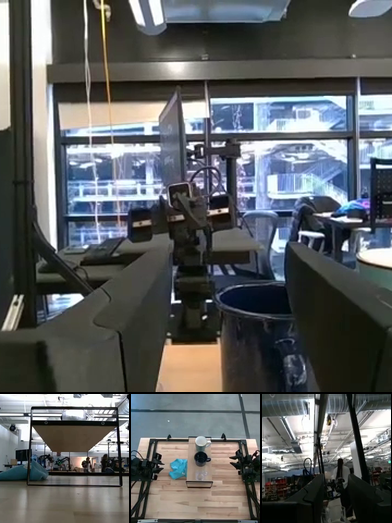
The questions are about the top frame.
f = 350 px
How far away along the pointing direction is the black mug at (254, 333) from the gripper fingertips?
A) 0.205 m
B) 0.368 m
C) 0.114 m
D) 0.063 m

C) 0.114 m

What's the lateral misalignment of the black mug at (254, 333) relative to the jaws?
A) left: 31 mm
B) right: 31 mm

B) right: 31 mm

